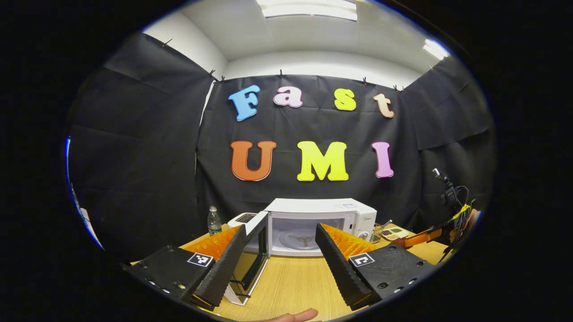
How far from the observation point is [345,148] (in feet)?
2.949

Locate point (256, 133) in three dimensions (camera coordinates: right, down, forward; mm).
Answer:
(-194, -227, 942)

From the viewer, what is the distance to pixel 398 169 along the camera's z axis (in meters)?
0.796

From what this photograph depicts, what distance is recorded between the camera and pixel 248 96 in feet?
3.288

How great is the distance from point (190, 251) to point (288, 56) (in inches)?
68.57

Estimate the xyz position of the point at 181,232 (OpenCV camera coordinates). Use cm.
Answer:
(-67.8, 52.1, 65.2)

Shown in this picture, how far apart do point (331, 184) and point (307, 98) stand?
742 mm

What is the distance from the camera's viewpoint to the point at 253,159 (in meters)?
0.903

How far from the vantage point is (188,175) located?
78.1cm

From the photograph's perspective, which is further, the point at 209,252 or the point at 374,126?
the point at 374,126

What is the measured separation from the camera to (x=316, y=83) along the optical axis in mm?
1011

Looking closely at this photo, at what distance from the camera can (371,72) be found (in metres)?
1.048

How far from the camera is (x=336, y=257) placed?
77 millimetres

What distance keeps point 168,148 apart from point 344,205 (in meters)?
0.985

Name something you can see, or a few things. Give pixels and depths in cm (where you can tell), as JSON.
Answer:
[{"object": "microwave", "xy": [320, 218]}, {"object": "white toaster", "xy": [241, 218], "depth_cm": 53.0}, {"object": "water bottle", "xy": [214, 220]}]

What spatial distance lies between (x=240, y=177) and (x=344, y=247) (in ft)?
2.781

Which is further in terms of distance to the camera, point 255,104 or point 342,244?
point 255,104

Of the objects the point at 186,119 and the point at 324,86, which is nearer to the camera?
the point at 186,119
